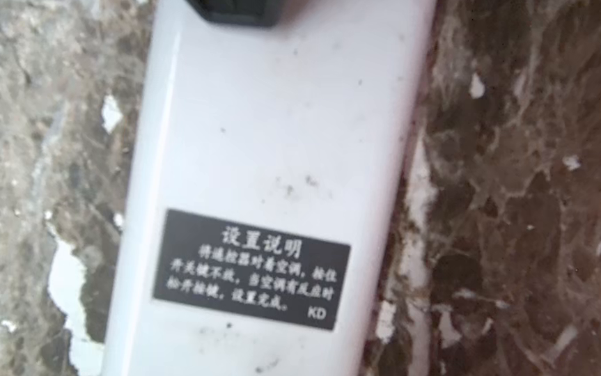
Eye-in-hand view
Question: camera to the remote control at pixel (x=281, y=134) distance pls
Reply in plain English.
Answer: 3.6in from the camera.

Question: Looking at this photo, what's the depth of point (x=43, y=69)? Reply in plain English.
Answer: Its depth is about 4.0in.

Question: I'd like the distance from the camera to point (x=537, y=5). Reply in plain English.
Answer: Around 4.6in.

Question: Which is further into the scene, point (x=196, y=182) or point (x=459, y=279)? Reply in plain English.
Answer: The farther one is point (x=459, y=279).

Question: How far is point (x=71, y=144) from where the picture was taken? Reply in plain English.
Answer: Approximately 4.1in.

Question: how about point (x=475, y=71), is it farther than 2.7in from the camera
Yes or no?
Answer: Yes

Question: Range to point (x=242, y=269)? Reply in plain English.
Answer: 3.6in from the camera.

